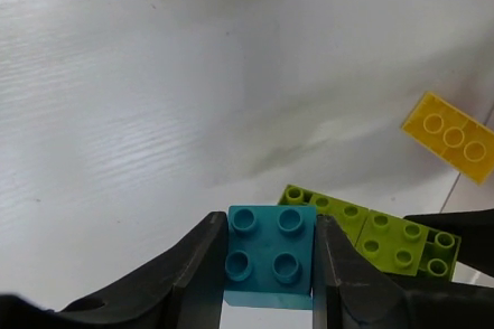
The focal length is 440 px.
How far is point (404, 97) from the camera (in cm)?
28.9
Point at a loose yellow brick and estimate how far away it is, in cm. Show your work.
Location: (456, 135)
Edge pixels: (442, 158), (469, 117)
Span in the image = √((469 - 442)² + (158 - 117)²) = 49 px
Actual span ≈ 3.1 cm
Depth = focal length · actual span / span in the image = 440 · 3.1 / 49 = 27.8 cm
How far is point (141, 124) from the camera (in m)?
0.236
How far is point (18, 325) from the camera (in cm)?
3.9
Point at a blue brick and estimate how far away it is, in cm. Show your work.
Location: (271, 255)
Edge pixels: (266, 307), (271, 206)
Span in the image = √((271 - 266)² + (307 - 206)²) = 101 px
Actual span ≈ 3.4 cm
Depth = focal length · actual span / span in the image = 440 · 3.4 / 101 = 14.8 cm
